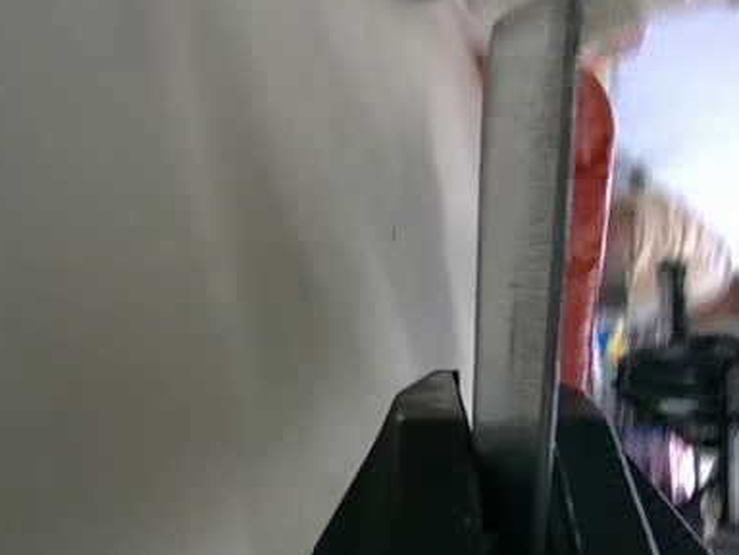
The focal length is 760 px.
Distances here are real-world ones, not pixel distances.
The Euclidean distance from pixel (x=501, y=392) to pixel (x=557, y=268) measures 0.5 inches.
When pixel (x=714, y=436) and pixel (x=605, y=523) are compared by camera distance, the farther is pixel (x=714, y=436).
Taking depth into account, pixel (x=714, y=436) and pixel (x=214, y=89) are 11.4 inches apart.
